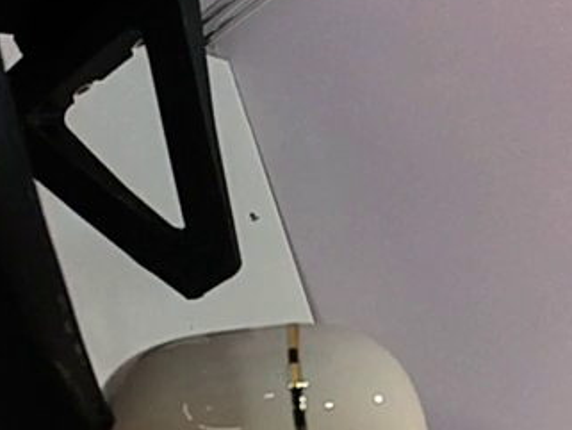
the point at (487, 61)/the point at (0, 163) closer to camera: the point at (0, 163)
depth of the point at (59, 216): 51 cm
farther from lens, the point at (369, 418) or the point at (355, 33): the point at (355, 33)
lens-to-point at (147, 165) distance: 62 cm
